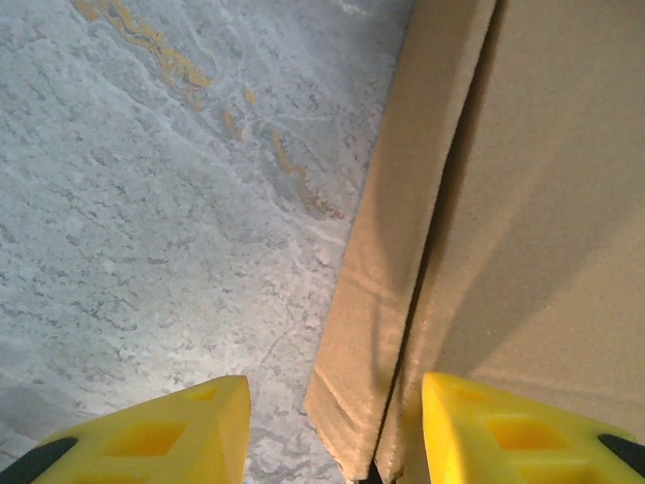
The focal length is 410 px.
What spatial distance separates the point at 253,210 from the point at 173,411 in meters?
0.062

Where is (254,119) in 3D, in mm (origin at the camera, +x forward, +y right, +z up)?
(116, -19, 35)

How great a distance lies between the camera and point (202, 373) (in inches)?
4.75

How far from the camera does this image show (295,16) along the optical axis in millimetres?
116

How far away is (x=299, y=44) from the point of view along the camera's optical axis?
0.386ft

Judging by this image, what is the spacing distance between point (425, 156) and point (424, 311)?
0.037m

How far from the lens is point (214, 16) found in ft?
0.356

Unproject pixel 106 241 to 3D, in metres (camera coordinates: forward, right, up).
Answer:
(0.107, -0.057, 0.000)

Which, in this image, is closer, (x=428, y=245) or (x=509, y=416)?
(x=509, y=416)

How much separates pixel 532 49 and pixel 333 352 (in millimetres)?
96

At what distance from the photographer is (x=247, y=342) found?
4.89 inches

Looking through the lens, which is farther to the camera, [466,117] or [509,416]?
[466,117]

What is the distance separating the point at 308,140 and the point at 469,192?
0.051 metres

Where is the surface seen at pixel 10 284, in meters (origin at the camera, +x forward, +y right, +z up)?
(0.101, -0.078, -0.011)

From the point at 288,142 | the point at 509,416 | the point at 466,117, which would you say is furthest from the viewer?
the point at 288,142

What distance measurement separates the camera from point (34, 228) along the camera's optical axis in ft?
0.331

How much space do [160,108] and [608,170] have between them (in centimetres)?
12.1

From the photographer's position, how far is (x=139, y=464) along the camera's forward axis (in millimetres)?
58

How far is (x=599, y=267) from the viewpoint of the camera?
110 mm

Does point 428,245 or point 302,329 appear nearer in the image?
point 428,245

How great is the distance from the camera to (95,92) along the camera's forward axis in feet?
0.333

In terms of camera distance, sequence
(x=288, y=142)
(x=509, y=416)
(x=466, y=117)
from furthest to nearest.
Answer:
(x=288, y=142) → (x=466, y=117) → (x=509, y=416)
